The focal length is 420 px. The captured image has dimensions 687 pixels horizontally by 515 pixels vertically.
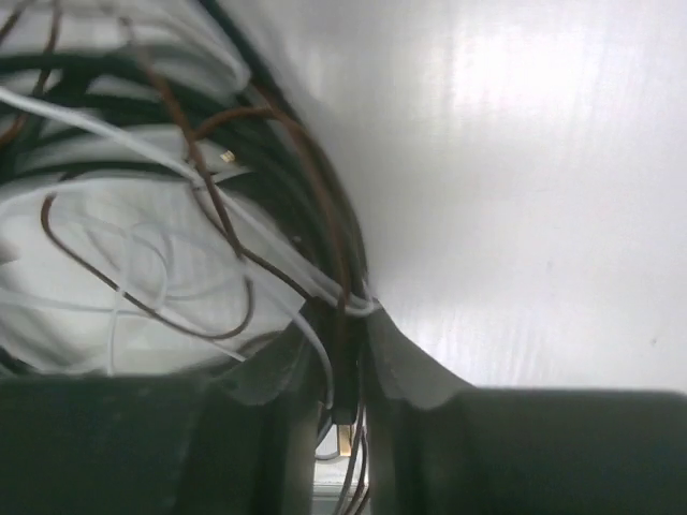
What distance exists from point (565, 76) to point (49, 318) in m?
0.198

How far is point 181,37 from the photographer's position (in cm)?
11.7

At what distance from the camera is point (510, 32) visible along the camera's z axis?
0.376 ft

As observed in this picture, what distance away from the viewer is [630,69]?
11.8 centimetres

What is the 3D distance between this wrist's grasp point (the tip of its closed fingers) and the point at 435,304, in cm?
3.5

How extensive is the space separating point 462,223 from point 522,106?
0.039m

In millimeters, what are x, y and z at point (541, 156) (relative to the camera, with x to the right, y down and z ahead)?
(61, -33, 129)

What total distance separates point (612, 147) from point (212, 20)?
0.124 metres

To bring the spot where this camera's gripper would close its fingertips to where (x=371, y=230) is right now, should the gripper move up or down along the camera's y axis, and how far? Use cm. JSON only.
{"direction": "up", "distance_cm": 2.9}

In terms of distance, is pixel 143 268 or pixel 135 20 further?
pixel 143 268

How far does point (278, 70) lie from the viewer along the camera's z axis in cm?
12.0

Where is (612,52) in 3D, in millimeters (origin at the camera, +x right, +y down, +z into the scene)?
(75, -59, 116)

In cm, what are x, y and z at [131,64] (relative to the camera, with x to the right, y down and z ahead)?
(-6.2, -5.7, 12.0)

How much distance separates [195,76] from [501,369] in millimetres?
151

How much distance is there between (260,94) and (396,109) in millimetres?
41

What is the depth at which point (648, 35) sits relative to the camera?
11.4 cm

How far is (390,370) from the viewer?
0.274 feet

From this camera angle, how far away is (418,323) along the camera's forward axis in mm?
158

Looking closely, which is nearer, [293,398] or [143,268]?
[293,398]

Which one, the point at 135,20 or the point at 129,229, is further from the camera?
the point at 129,229

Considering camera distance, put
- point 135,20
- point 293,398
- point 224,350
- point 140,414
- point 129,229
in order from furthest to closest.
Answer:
1. point 224,350
2. point 129,229
3. point 135,20
4. point 293,398
5. point 140,414

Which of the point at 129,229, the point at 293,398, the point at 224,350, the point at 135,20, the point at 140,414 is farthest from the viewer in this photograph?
the point at 224,350

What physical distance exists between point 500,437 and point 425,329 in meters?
0.131

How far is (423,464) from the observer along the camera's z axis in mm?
47

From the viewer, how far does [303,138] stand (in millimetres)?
127

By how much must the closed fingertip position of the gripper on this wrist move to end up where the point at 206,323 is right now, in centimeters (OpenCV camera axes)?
(-5.2, 0.6, 1.2)

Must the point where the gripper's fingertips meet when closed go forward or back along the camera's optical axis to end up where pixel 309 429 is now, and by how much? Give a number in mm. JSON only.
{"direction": "back", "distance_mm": 62}
